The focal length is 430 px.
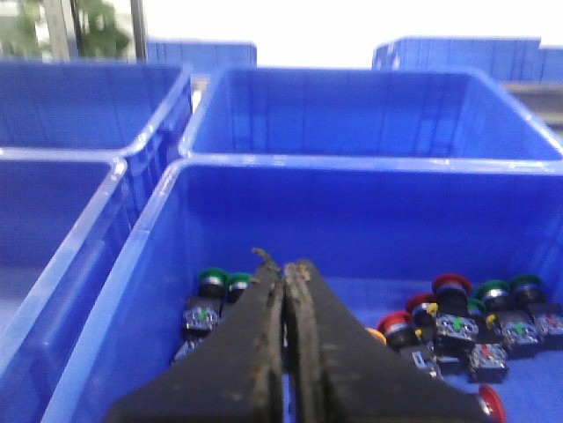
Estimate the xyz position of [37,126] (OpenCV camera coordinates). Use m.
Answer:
(-0.415, -0.111, 0.737)

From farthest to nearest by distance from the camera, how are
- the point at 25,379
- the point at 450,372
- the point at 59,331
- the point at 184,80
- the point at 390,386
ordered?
the point at 184,80 → the point at 450,372 → the point at 59,331 → the point at 25,379 → the point at 390,386

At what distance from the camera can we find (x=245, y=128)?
0.759 meters

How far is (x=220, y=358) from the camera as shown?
0.075 metres

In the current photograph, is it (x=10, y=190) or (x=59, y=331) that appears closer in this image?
(x=59, y=331)

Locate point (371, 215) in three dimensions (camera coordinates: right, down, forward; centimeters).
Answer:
(9.5, 2.5, 46.1)

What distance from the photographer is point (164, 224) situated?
1.233 feet

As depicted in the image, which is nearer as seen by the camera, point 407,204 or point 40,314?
point 40,314

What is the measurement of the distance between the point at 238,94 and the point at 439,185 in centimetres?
40.3

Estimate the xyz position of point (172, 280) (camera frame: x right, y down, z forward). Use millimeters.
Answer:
(-103, 83, 406)

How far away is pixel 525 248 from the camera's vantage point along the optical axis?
0.481 metres

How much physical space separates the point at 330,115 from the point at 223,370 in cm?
70.1

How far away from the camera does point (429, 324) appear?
1.440 feet

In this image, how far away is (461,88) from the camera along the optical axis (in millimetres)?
712

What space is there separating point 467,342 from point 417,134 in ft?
1.435

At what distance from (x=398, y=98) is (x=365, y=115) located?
6.1cm

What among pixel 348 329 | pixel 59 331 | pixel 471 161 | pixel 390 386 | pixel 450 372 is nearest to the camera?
pixel 390 386

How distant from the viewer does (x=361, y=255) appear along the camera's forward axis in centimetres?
49.3

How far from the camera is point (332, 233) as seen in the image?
47.7 centimetres

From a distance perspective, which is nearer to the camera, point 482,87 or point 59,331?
point 59,331

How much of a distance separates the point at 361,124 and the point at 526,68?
39.28 inches

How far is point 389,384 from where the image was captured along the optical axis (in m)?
0.064

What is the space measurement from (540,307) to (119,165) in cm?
45.5
